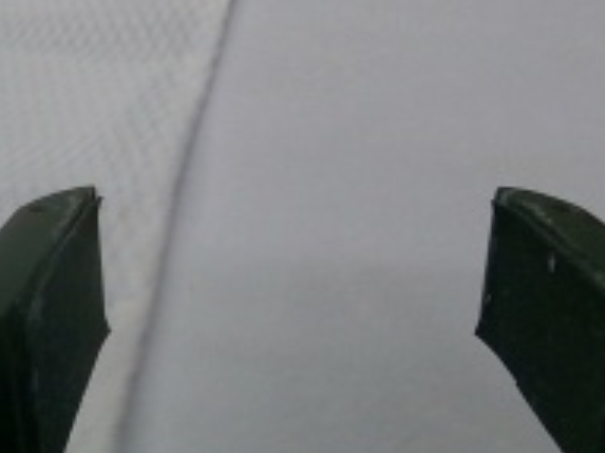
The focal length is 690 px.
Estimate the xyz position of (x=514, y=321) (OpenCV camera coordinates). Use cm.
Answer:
(2.9, 1.3, 9.7)

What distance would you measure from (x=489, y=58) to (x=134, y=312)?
0.146 metres

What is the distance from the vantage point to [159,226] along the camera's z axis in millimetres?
195

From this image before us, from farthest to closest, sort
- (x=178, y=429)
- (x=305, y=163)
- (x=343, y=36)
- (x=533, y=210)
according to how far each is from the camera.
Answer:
(x=343, y=36)
(x=305, y=163)
(x=178, y=429)
(x=533, y=210)

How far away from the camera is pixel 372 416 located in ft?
0.497

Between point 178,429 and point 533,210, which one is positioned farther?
point 178,429

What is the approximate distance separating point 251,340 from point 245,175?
0.060 m

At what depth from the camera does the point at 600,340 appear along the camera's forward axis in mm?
77

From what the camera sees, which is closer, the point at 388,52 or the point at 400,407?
the point at 400,407

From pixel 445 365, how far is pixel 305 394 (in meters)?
0.032

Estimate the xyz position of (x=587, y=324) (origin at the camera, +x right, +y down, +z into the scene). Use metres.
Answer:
(0.032, 0.011, 0.079)

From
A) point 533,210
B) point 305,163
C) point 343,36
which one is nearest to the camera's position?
point 533,210

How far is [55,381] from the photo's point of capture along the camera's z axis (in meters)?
0.077

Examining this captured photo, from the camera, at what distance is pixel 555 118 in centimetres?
21.4

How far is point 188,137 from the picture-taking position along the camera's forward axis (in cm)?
22.1

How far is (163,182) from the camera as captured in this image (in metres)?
0.208

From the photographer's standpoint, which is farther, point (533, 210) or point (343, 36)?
point (343, 36)

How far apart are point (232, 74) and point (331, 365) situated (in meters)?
0.124

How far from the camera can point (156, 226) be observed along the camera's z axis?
0.195 m

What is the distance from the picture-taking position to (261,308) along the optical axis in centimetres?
17.3

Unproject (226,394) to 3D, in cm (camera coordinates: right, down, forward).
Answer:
(-1.8, 3.8, 15.8)

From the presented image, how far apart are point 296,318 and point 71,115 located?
12.0 cm

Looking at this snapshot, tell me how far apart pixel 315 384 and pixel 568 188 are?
9.1cm
